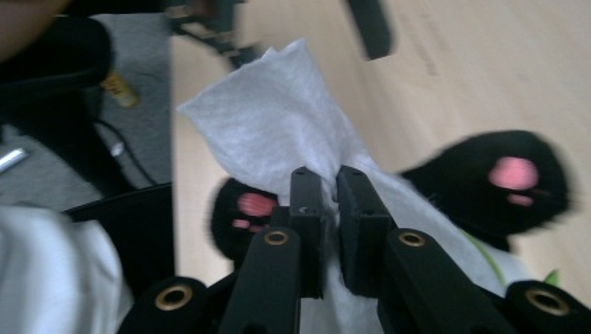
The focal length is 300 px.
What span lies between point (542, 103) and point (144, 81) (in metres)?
1.278

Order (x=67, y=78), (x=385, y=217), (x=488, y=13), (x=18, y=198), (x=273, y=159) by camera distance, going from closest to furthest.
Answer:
(x=385, y=217), (x=273, y=159), (x=67, y=78), (x=488, y=13), (x=18, y=198)

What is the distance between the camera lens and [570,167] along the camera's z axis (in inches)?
9.78

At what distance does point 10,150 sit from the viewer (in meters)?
1.059

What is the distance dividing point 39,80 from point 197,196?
0.189 m

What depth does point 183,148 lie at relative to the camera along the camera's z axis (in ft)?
0.910

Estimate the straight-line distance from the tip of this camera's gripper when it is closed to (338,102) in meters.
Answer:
0.195

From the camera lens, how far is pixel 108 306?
28.0 centimetres

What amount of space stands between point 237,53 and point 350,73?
185 mm

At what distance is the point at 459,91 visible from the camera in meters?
0.289

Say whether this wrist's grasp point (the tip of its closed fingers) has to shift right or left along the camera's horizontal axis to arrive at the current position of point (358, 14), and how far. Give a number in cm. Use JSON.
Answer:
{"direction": "right", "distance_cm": 3.1}

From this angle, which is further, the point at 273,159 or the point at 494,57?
the point at 494,57

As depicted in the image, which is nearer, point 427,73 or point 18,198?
point 427,73

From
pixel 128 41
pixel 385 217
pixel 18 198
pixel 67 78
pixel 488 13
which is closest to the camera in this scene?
pixel 385 217

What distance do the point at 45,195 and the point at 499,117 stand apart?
4.141 ft

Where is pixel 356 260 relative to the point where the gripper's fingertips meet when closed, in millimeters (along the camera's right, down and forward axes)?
(6, 17, -37)

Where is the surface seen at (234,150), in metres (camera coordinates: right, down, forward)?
(-0.022, -0.006, 0.109)

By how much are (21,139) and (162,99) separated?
525 mm

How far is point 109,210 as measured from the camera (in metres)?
0.439

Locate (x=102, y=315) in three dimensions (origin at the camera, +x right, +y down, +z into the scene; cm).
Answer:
(-17.5, 13.5, 27.3)

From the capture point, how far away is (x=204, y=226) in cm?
24.5

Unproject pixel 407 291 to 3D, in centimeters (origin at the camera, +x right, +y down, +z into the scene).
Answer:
(2.1, 2.3, 5.5)

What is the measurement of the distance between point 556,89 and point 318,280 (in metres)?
0.332

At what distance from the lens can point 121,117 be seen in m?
1.130

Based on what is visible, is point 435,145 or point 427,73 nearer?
point 435,145

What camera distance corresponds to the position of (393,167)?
0.849ft

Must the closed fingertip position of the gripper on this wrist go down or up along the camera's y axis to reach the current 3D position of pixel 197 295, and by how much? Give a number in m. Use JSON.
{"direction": "down", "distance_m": 0.017}
